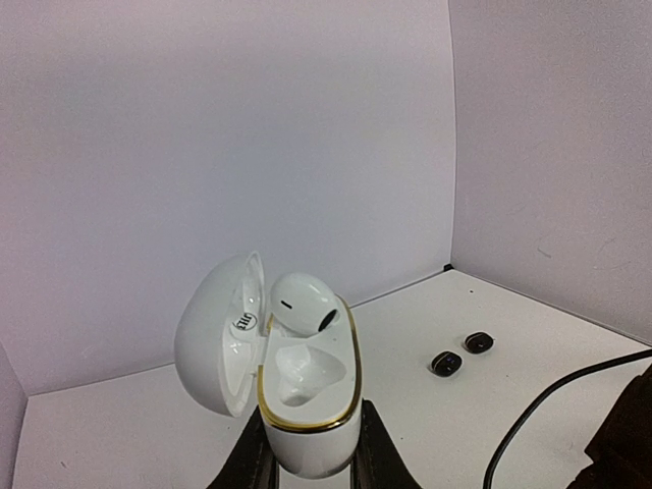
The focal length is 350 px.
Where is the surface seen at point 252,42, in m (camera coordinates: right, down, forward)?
(-0.117, -0.355, 0.550)

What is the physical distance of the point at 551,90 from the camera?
0.628 m

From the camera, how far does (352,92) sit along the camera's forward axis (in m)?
0.690

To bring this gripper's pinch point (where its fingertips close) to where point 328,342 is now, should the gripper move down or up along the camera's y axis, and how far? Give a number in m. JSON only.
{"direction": "up", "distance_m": 0.028}

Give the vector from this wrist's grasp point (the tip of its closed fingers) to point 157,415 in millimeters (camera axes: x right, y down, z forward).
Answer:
(-255, 229, 372)

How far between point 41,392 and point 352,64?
929mm

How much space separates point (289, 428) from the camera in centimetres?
6.1

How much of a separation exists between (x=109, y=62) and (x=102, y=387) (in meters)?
0.567

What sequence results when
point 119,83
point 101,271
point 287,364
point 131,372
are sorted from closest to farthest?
point 287,364, point 119,83, point 101,271, point 131,372

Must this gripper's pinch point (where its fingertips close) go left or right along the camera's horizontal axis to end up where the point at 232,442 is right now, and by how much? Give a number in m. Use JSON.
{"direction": "left", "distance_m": 0.118}

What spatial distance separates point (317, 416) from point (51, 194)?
586 mm

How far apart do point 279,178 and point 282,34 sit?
28.2 centimetres

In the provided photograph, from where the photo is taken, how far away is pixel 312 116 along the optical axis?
0.653 m

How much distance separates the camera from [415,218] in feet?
2.898

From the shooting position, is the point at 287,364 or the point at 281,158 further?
the point at 281,158

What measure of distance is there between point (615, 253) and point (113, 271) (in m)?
1.029

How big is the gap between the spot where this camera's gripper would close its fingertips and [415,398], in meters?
0.473

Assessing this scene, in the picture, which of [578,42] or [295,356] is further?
[578,42]

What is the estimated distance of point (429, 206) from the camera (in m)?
0.906

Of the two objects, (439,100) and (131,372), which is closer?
(131,372)

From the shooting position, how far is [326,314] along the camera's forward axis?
8.6 cm

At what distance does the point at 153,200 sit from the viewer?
1.770ft

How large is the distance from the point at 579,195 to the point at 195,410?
2.942ft

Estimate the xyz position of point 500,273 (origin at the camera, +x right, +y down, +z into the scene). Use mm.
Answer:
(511, 97, 869)

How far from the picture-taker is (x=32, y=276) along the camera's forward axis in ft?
1.476

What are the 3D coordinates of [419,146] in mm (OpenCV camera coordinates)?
(259, -235, 832)

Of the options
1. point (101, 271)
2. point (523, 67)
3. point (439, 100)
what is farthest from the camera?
point (439, 100)
